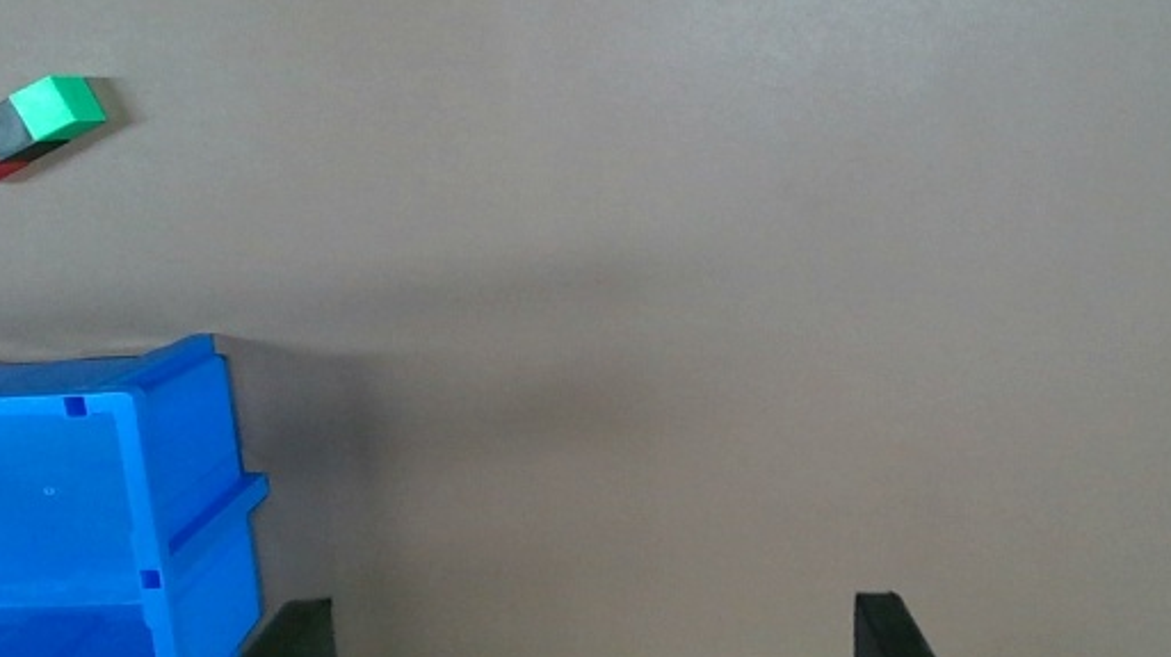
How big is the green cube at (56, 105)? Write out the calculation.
Physical span ≈ 4.3 cm
Edges: (43, 80), (74, 138)
Apparent span = √((74 - 43)² + (138 - 80)²) = 66 px
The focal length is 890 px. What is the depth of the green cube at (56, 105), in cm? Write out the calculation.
Distance from the camera = focal length × physical span / apparent span = 890 × 4.3 / 66 = 58.0 cm
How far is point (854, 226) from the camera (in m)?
0.645
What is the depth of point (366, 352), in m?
0.676
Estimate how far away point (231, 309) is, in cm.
67.2
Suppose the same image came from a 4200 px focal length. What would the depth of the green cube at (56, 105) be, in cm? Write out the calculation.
Distance from the camera = focal length × physical span / apparent span = 4200 × 4.3 / 66 = 273.6 cm
